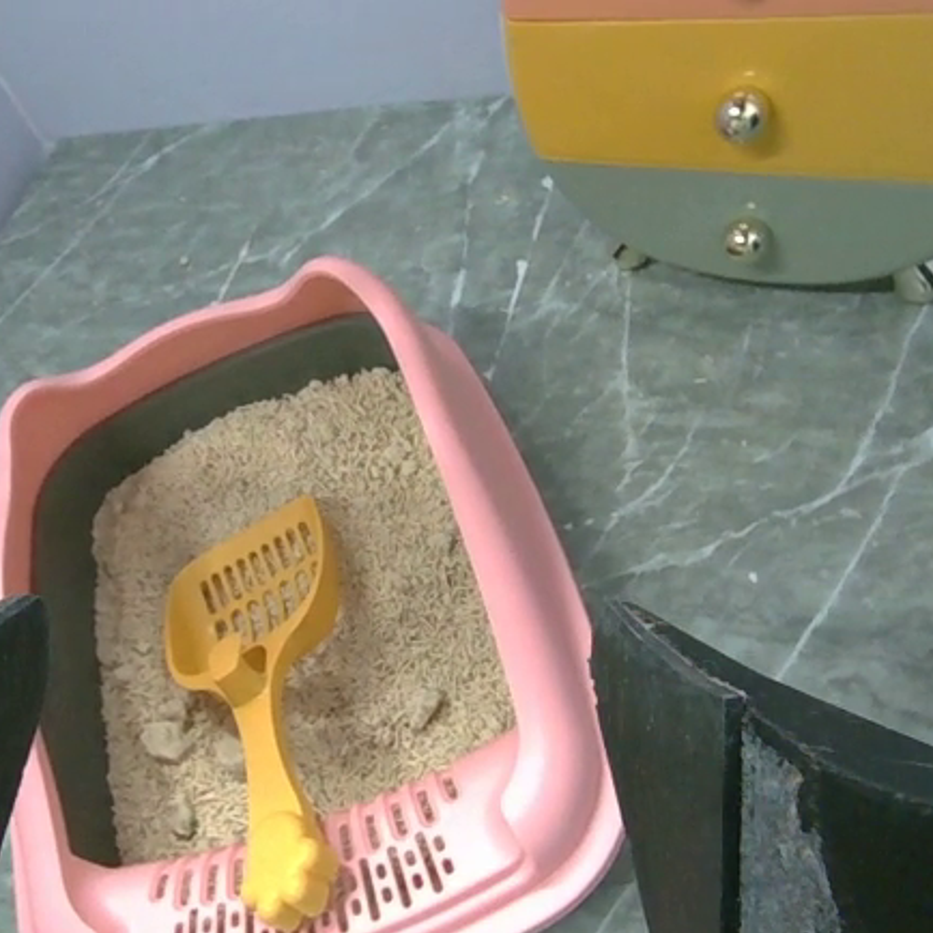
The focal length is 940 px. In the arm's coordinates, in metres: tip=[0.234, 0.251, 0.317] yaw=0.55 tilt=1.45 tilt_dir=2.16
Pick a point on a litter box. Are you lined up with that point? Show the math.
Litter box: at (480, 850)
Going straight down, the gripper lands at: (586, 900)
Gap right in the picture ≈ -0.035 m
Gap up in the picture ≈ 0.018 m
Picture right, in the arm's axes = (cos(yaw), sin(yaw)) = (cos(0.55), sin(0.55)) = (0.853, 0.523)
Picture up, in the arm's axes = (-sin(yaw), cos(yaw)) = (-0.523, 0.853)
Move = gap right × picture right + gap up × picture up = -0.035 × (0.853, 0.523) + 0.018 × (-0.523, 0.853) = (-0.039, -0.003) m
Target = tip + move = (0.234, 0.251) + (-0.039, -0.003) = (0.195, 0.248) m
Distance to move = √((-0.039)² + (-0.003)²) = 0.039 m
Lined up (within 0.02 m)? 0.039 ≥ 0.02, so no
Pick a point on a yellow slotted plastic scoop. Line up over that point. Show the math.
Yellow slotted plastic scoop: at (252, 600)
Going straight down, the gripper lands at: (586, 900)
Gap right in the picture ≈ -0.170 m
Gap up in the picture ≈ 0.178 m
Picture right, in the arm's axes = (cos(yaw), sin(yaw)) = (cos(0.55), sin(0.55)) = (0.853, 0.523)
Picture up, in the arm's axes = (-sin(yaw), cos(yaw)) = (-0.523, 0.853)
Move = gap right × picture right + gap up × picture up = -0.170 × (0.853, 0.523) + 0.178 × (-0.523, 0.853) = (-0.238, 0.063) m
Target = tip + move = (0.234, 0.251) + (-0.238, 0.063) = (-0.004, 0.314) m
Distance to move = √((-0.238)² + 0.063²) = 0.246 m
Lined up before moving (within 0.02 m)? 0.246 ≥ 0.02, so no
